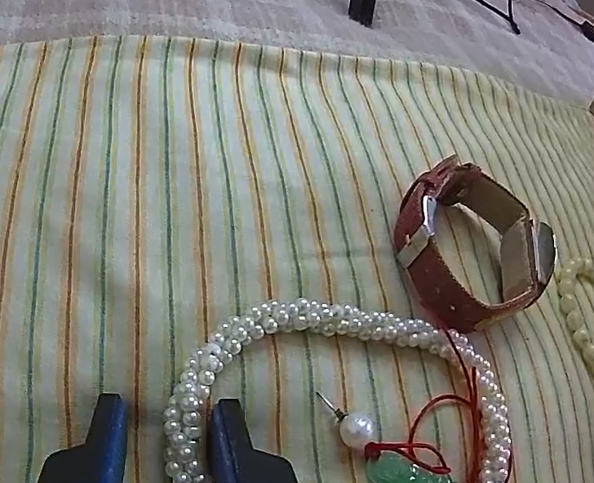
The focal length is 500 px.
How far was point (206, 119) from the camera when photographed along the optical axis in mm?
170

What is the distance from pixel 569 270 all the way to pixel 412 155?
84 mm

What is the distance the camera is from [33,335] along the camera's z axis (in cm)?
10.9

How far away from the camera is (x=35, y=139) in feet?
0.47

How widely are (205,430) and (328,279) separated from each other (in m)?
0.06

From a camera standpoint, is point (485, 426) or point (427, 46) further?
point (427, 46)

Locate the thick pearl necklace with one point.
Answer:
[326, 318]

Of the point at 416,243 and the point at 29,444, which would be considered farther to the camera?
the point at 416,243

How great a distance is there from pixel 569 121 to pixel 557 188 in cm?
8.7

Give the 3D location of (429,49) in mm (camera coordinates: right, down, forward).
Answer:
(80, -108, 266)

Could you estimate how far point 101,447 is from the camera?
0.09 meters

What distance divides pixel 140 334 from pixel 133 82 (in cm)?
9.9

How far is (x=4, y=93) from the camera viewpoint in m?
0.15

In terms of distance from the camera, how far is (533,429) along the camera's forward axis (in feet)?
0.48

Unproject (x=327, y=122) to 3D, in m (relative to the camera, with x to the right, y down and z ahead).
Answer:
(0.013, -0.046, 0.192)

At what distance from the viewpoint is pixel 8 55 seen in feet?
0.53

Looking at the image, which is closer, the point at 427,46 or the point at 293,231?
the point at 293,231

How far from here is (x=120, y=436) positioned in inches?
3.70
